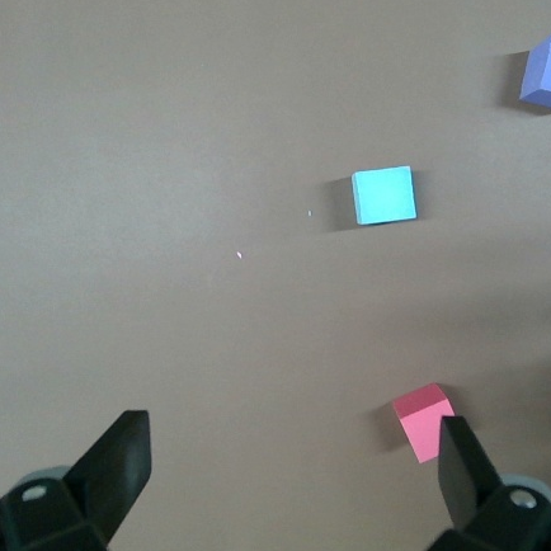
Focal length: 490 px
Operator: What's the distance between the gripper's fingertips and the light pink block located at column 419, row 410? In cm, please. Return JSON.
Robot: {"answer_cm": 43.9}
